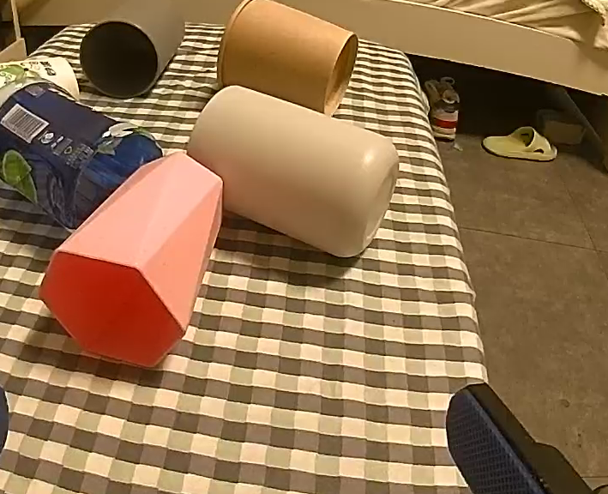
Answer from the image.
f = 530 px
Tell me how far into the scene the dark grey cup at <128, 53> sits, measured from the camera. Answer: 398 mm.
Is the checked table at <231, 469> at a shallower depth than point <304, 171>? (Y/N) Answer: Y.
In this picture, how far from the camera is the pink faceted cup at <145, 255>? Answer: 197 mm.
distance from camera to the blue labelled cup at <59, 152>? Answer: 243 mm.
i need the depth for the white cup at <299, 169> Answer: 262 mm.
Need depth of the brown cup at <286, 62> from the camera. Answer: 371 mm.
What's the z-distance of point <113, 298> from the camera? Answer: 200 mm.
